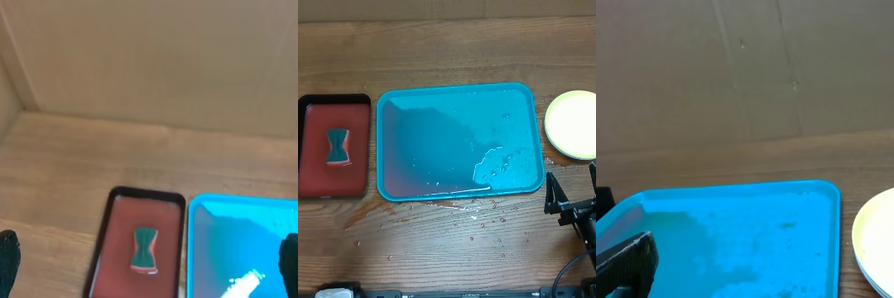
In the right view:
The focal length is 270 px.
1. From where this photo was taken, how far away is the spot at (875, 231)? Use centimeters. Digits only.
30.2
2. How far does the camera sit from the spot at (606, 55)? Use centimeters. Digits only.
77.4
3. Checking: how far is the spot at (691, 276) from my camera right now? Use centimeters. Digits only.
34.2
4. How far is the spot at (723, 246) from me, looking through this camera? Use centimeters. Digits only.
37.1
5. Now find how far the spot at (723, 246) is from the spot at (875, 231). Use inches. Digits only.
7.8
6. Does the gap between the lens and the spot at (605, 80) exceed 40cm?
Yep.
